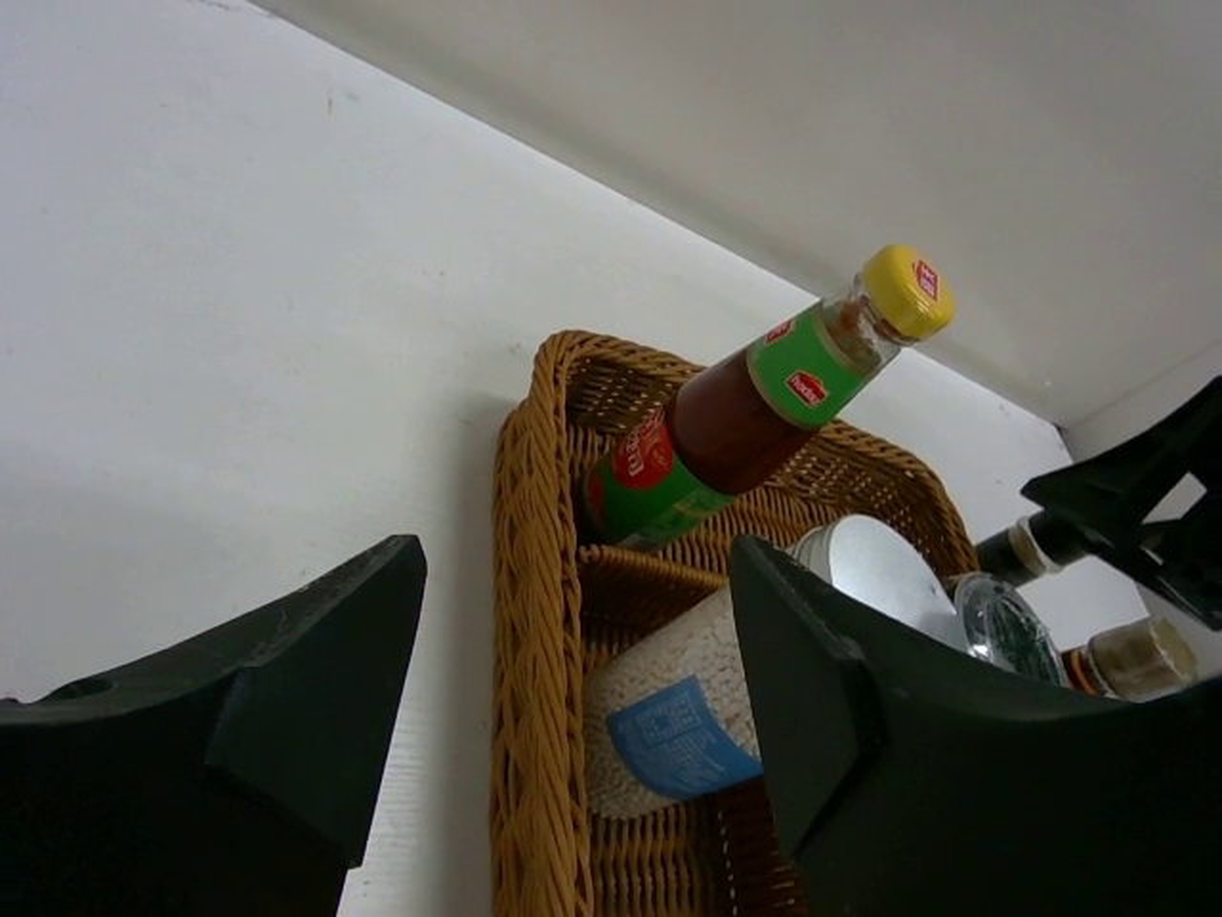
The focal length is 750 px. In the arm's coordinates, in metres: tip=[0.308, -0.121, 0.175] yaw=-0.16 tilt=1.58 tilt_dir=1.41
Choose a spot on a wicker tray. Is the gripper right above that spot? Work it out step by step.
Wicker tray: pixel (575, 602)
Going straight down, the gripper lands at: (332, 773)
Gap right in the image ≈ 0.059 m
Gap up in the image ≈ 0.054 m
Image right, in the arm's axes = (cos(yaw), sin(yaw)) = (cos(-0.16), sin(-0.16)) = (0.987, -0.159)
Image up, in the arm's axes = (-sin(yaw), cos(yaw)) = (0.159, 0.987)
Move = gap right × image right + gap up × image up = 0.059 × (0.987, -0.159) + 0.054 × (0.159, 0.987) = (0.067, 0.044) m
Target = tip + move = (0.308, -0.121) + (0.067, 0.044) = (0.375, -0.077) m
Length of the move = √(0.067² + 0.044²) = 0.080 m
Lined up (within 0.02 m)? 0.080 ≥ 0.02, so no
